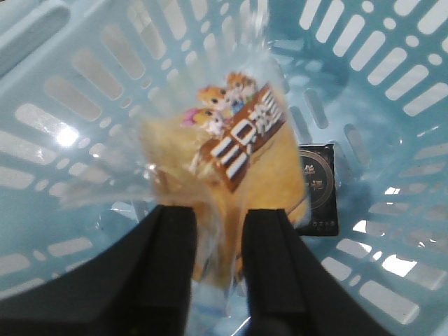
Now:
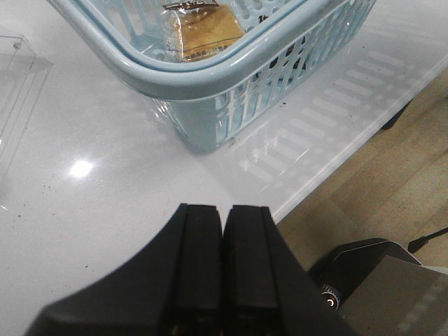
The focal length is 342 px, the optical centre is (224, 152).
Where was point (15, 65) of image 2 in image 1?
out of view
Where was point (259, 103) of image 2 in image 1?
hidden
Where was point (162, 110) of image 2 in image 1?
hidden
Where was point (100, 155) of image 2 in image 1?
out of view
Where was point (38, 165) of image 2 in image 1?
out of view
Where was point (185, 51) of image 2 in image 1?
hidden
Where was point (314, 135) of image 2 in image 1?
hidden
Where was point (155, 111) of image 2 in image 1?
hidden
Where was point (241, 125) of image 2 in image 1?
hidden
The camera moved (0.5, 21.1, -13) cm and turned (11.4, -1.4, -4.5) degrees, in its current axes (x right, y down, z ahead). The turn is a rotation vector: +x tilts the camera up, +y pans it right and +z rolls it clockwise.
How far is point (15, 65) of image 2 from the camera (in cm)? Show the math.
Same point in image 1: out of view, so can't triangulate
Depth ~ 44.1 cm
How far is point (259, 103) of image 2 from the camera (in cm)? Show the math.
Same point in image 1: hidden, so can't triangulate
Depth ~ 35.1 cm
